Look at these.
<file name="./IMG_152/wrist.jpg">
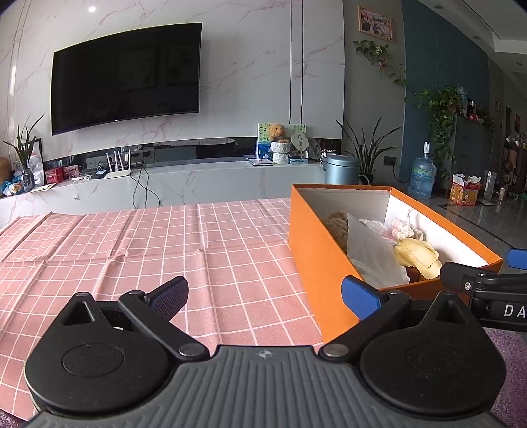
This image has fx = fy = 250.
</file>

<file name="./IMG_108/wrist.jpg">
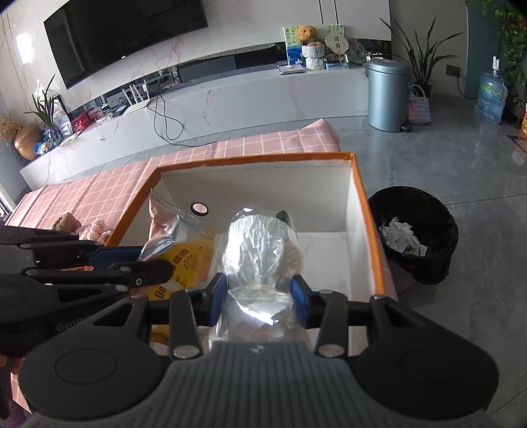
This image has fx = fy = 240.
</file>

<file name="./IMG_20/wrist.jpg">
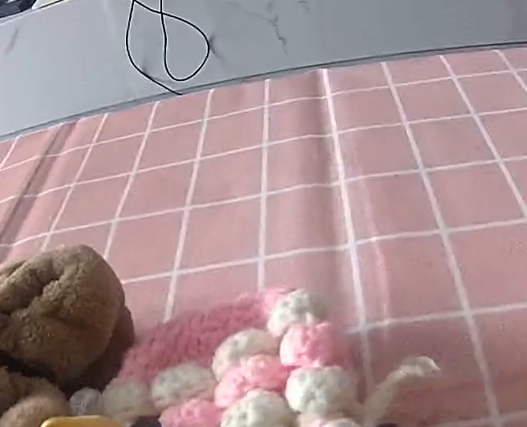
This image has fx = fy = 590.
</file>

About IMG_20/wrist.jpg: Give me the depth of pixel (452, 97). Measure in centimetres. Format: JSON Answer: {"answer_cm": 33}
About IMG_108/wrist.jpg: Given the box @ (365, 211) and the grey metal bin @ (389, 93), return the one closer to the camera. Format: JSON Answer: {"answer": "box"}
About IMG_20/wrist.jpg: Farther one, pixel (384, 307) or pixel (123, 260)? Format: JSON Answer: {"answer": "pixel (123, 260)"}
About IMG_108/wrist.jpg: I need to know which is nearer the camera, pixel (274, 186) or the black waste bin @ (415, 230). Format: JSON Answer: {"answer": "pixel (274, 186)"}
